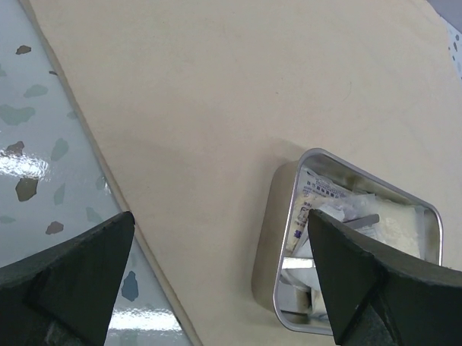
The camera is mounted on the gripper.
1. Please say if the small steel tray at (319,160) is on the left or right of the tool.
Right
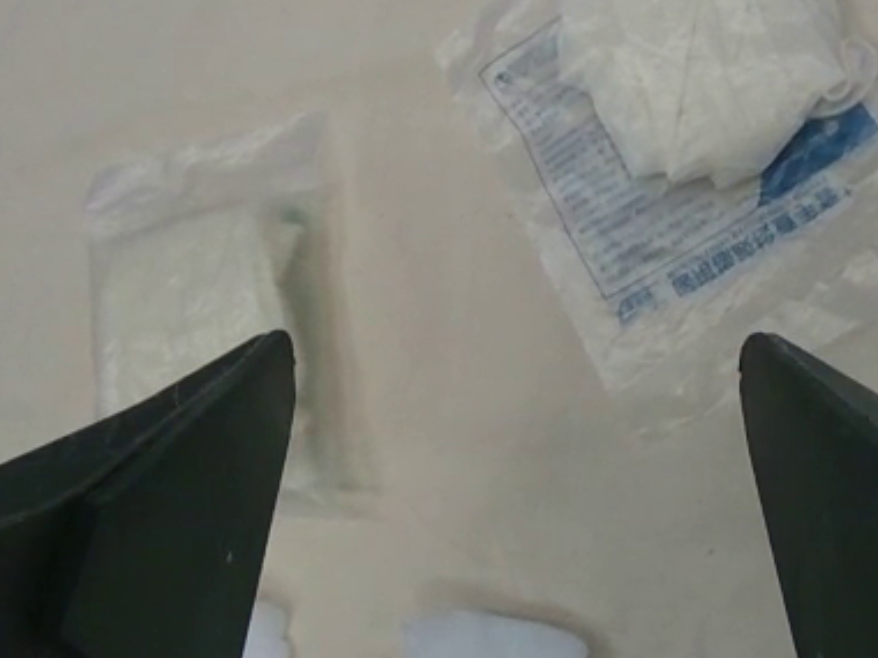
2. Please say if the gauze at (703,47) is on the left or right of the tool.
Right
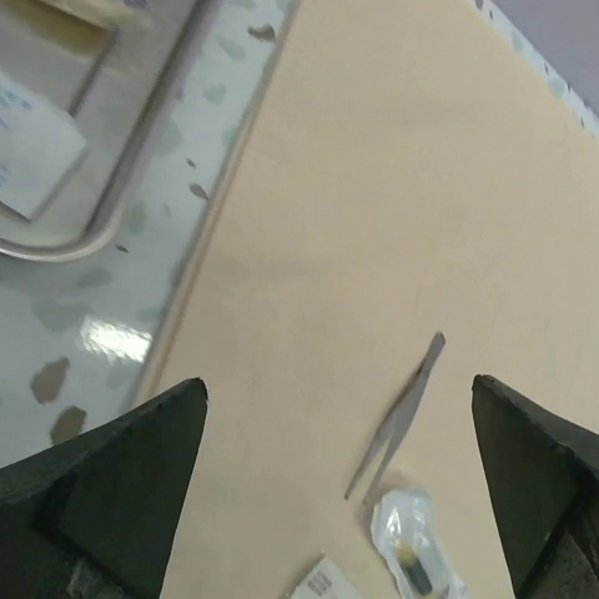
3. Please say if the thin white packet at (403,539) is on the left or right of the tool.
Right
